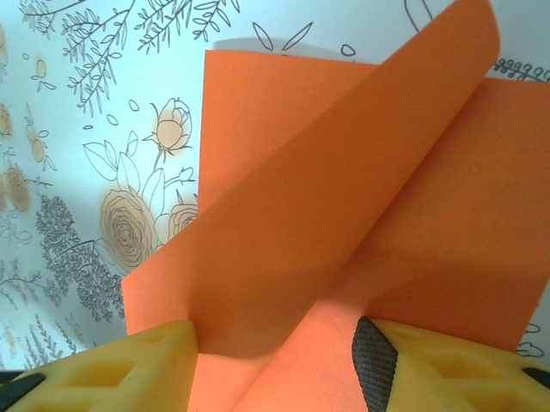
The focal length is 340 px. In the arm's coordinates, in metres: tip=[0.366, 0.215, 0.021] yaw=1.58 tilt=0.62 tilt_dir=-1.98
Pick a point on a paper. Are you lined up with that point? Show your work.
Paper: at (273, 202)
Going straight down, the gripper lands at: (281, 333)
Gap right in the image ~ 0.002 m
Gap up in the image ~ 0.038 m
Image right, in the arm's axes = (cos(yaw), sin(yaw)) = (cos(1.58), sin(1.58)) = (-0.009, 1.000)
Image up, in the arm's axes = (-sin(yaw), cos(yaw)) = (-1.000, -0.009)
Move = gap right * image right + gap up * image up = 0.002 * (-0.009, 1.000) + 0.038 * (-1.000, -0.009) = (-0.038, 0.002) m
Goal = tip + move = (0.366, 0.215) + (-0.038, 0.002) = (0.328, 0.217) m
Distance to move = sqrt((-0.038)**2 + 0.002**2) = 0.038 m
Lined up (within 0.02 m)? 0.038 >= 0.02, so no
